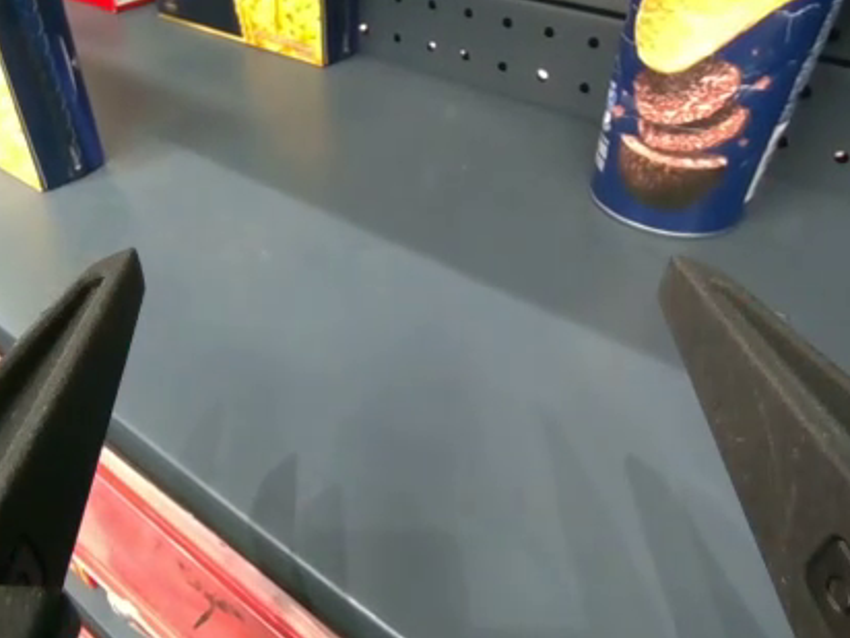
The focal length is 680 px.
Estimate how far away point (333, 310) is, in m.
0.257
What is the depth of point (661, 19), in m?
0.260
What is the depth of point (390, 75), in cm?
43.5
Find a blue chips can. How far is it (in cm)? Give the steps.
Pixel: (714, 67)
Endpoints: (620, 46), (802, 86)
Size in pixels = sqrt((802 - 620)^2 + (86 - 46)^2) = 186 px
Real size: about 7.2 cm
Distance = focal length * real size / size in pixels = 680 * 7.2 / 186 = 26.3 cm
